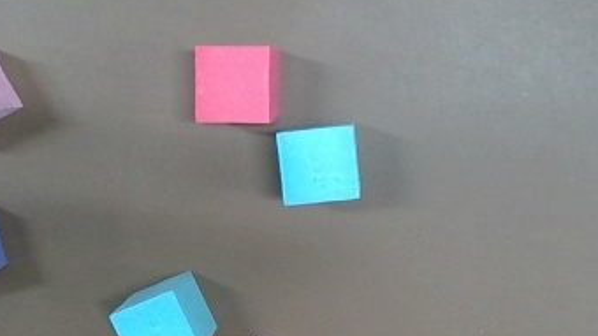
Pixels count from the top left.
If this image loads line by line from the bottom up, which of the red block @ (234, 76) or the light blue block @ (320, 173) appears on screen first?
The light blue block

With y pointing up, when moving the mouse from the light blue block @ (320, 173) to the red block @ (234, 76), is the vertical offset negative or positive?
Positive

